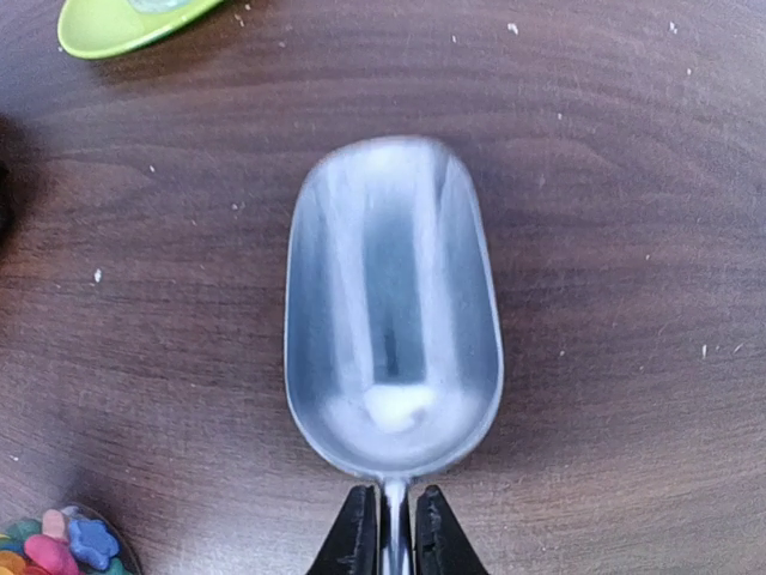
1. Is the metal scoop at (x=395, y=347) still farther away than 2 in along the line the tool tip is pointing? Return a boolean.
false
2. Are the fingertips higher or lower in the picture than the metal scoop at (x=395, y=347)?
lower
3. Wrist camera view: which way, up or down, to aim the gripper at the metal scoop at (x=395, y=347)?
up
